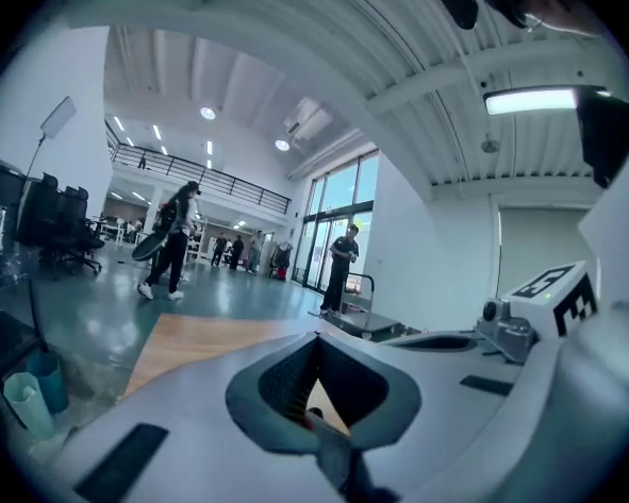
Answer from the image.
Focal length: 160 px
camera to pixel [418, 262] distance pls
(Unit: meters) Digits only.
2.61
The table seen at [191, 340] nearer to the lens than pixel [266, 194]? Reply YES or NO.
YES
